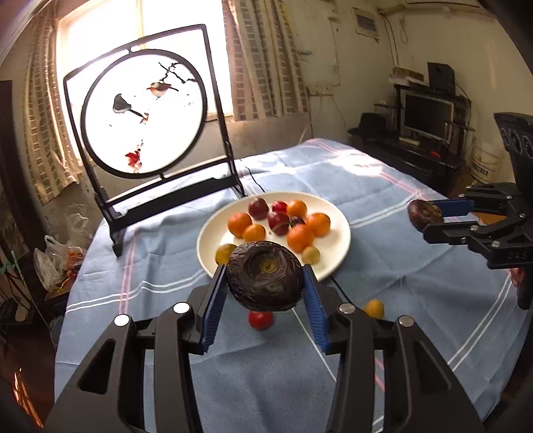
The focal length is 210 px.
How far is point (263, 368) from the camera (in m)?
0.186
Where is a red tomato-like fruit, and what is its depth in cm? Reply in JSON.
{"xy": [260, 320], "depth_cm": 22.2}
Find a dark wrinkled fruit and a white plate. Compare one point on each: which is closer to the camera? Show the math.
Dark wrinkled fruit: at (265, 274), depth ≈ 10.7 cm
White plate: at (333, 245), depth ≈ 31.7 cm
Compare the depths: 10.7 < 31.7
Answer: dark wrinkled fruit
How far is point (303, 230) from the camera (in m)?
0.313
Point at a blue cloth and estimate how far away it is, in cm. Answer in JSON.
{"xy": [269, 381], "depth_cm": 17.2}
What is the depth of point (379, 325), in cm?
6.8
